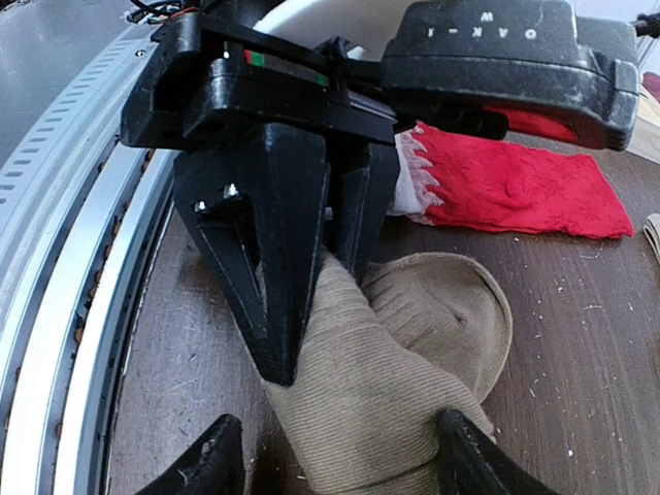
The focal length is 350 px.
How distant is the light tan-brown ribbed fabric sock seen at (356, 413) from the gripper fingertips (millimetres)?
10 millimetres.

